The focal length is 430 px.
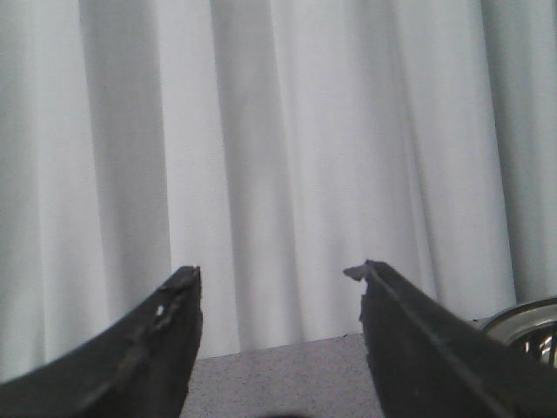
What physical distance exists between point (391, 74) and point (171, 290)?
0.585 meters

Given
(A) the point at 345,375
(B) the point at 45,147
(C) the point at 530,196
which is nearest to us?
(A) the point at 345,375

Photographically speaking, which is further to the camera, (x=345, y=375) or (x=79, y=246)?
(x=79, y=246)

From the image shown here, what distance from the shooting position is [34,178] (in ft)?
1.972

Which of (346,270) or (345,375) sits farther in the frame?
(346,270)

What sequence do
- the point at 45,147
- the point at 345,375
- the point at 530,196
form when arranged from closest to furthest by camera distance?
1. the point at 345,375
2. the point at 45,147
3. the point at 530,196

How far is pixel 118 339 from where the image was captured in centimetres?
7.5

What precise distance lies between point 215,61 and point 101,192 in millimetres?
237

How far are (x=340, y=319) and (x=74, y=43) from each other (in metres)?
0.531

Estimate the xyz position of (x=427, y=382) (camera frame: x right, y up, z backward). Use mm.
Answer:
(25, -32, -73)

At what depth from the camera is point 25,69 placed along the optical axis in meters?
0.597

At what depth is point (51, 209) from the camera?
1.922 feet

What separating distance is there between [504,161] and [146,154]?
0.535 meters

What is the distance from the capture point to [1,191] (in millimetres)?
608

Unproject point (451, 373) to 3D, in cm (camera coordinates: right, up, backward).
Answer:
(2.5, -2.7, -6.4)

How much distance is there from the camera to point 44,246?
0.589m

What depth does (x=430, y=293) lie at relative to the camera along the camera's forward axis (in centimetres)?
63.0

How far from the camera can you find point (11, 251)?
0.619m

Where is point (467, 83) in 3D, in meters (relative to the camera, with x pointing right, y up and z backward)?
(0.269, 0.154, -0.616)

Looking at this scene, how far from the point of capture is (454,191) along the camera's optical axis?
627 millimetres

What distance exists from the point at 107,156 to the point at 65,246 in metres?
0.136

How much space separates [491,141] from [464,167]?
0.175 ft
